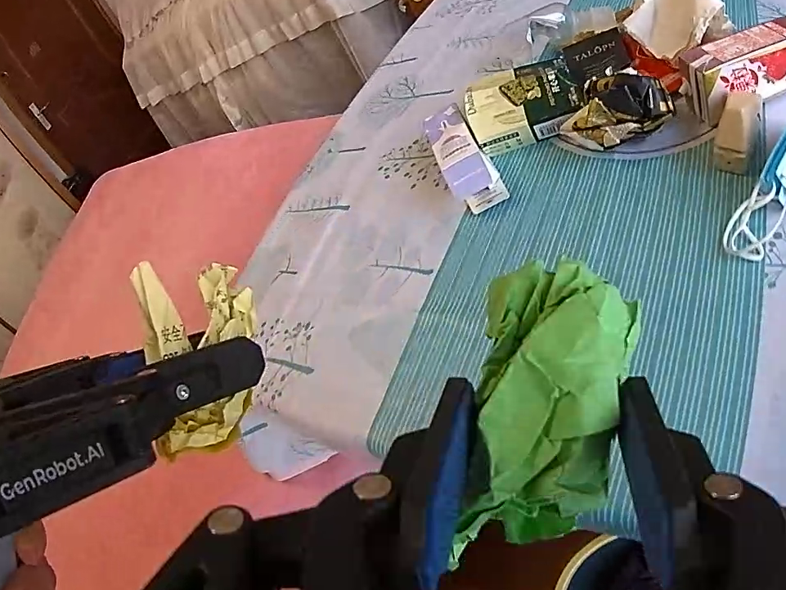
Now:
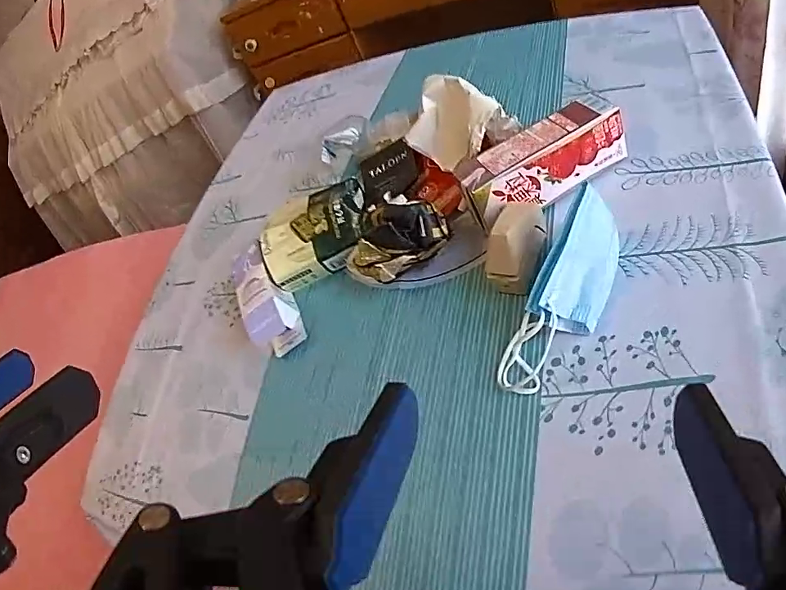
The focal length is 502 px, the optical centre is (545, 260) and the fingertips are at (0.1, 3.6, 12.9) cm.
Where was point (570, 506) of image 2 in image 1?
out of view
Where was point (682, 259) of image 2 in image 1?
out of view
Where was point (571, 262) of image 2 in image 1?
out of view
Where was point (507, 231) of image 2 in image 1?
[741, 109]
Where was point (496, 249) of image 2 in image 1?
[730, 123]
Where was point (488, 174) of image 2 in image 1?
[716, 61]
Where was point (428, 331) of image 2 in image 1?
[647, 199]
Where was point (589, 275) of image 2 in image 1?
out of view
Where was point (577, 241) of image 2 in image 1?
out of view
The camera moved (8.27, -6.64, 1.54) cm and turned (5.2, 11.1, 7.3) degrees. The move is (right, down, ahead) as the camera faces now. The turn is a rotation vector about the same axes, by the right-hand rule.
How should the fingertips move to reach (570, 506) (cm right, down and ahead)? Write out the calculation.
Same point in image 1: out of view, so can't triangulate
Depth by eye ≈ 25.5 cm
Right of the camera ≈ 1.4 cm
Down from the camera ≈ 13.7 cm
Offset = (right, down, depth) - fingertips = (1.4, 13.7, 25.5) - (0.1, 3.6, 12.9) = (1.3, 10.1, 12.6) cm
If I closed now, would that point be between the fingertips? no
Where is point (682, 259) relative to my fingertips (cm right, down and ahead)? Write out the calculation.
Same point in image 1: out of view, so can't triangulate
Depth by eye ≈ 34.1 cm
Right of the camera ≈ 9.5 cm
Down from the camera ≈ 0.0 cm
Offset = (right, down, depth) - fingertips = (9.5, 0.0, 34.1) - (0.1, 3.6, 12.9) = (9.4, -3.6, 21.2) cm
If I closed now, would that point be between the fingertips? no
